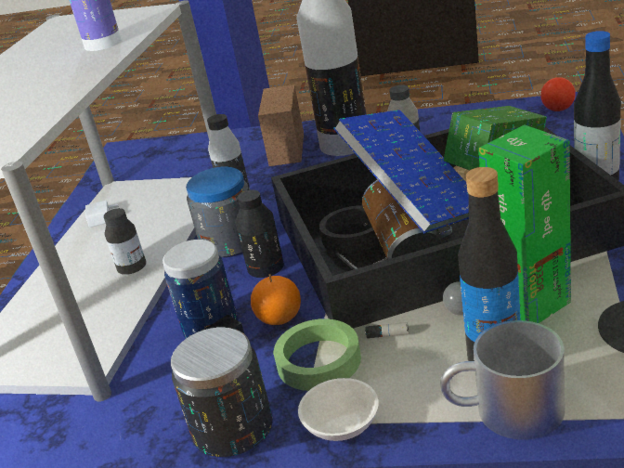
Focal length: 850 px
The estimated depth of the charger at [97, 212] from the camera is 133 cm.
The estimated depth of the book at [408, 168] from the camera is 109 cm.
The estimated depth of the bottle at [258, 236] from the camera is 112 cm.
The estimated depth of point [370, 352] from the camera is 98 cm.
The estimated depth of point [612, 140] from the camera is 112 cm.
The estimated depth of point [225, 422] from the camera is 85 cm.
